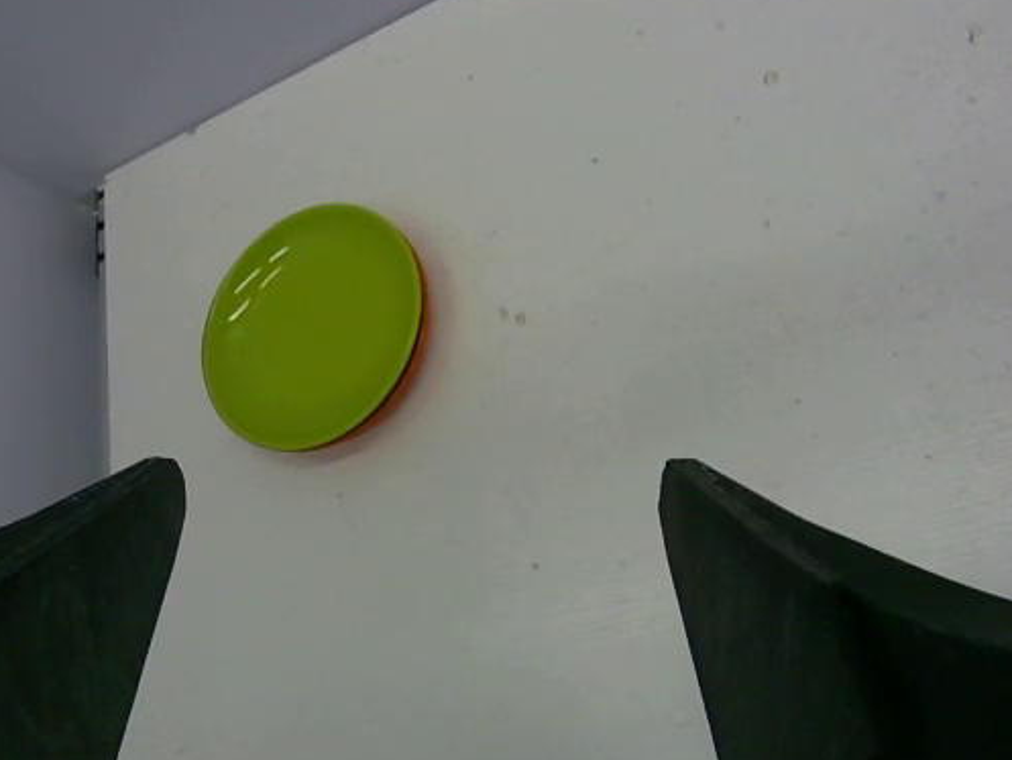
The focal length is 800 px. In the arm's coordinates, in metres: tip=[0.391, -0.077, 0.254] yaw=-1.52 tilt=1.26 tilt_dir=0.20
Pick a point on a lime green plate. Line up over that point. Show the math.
Lime green plate: at (312, 327)
Where the gripper would land: (671, 591)
Error right in the picture ≈ -0.188 m
Error up in the picture ≈ 0.159 m
Picture right, in the arm's axes = (cos(yaw), sin(yaw)) = (cos(-1.52), sin(-1.52)) = (0.051, -0.999)
Picture up, in the arm's axes = (-sin(yaw), cos(yaw)) = (0.999, 0.051)
Move = error right * picture right + error up * picture up = -0.188 * (0.051, -0.999) + 0.159 * (0.999, 0.051) = (0.149, 0.196) m
New position = tip + move = (0.391, -0.077) + (0.149, 0.196) = (0.540, 0.119) m
Distance to move = sqrt(0.149^2 + 0.196^2) = 0.246 m
Already lined up (within 0.02 m)? 0.246 >= 0.02, so no
